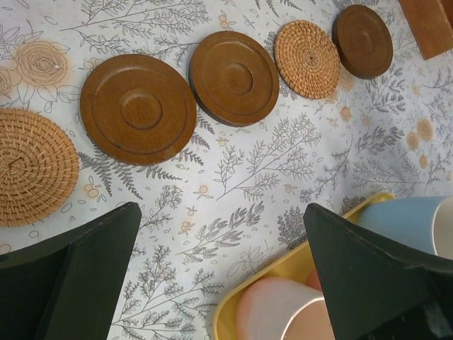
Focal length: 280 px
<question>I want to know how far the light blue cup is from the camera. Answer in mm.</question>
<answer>283 mm</answer>
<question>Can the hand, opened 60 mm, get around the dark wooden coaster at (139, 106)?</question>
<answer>no</answer>
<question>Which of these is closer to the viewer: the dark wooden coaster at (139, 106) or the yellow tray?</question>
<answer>the dark wooden coaster</answer>
